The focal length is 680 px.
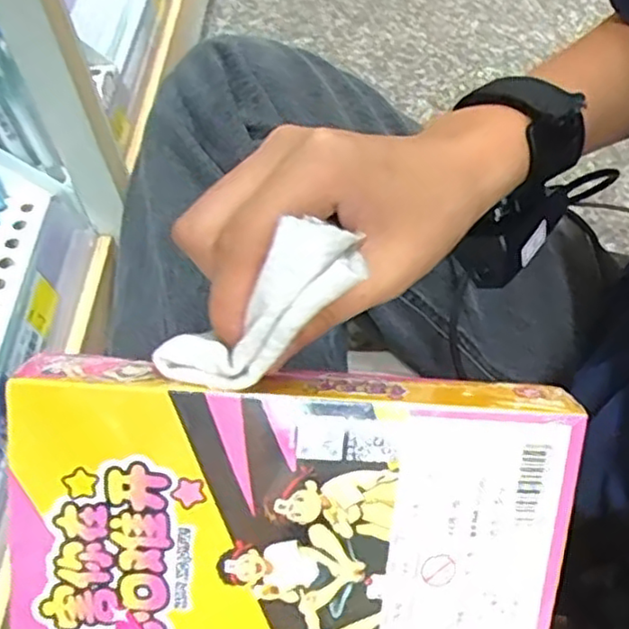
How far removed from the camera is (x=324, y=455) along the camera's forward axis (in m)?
0.23

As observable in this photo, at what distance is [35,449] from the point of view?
0.752 ft

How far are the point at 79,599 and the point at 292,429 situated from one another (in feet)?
0.30

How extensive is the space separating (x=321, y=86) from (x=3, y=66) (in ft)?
0.65

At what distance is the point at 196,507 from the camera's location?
0.23 m

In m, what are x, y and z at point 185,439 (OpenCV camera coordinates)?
(-0.041, 0.040, 0.229)

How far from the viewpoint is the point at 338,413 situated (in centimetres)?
22.8

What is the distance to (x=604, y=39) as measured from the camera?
32.9cm

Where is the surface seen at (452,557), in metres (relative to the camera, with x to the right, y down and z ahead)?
(0.050, 0.087, 0.241)

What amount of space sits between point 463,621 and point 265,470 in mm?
94

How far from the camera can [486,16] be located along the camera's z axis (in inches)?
35.29

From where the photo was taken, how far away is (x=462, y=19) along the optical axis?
0.90 m

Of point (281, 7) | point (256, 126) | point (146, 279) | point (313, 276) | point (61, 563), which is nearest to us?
point (313, 276)

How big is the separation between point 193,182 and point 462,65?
1.768 ft

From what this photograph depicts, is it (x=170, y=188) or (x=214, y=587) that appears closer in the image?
(x=214, y=587)

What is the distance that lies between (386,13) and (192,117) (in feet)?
1.82

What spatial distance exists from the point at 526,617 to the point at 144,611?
0.14 metres

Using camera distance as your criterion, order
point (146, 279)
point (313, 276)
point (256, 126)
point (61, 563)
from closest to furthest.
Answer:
point (313, 276), point (61, 563), point (256, 126), point (146, 279)

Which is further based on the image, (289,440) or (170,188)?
(170,188)

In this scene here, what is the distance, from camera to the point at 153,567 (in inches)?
9.46

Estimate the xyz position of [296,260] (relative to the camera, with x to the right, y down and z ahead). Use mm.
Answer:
(-5, -17, 212)

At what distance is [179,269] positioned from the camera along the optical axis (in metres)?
0.46
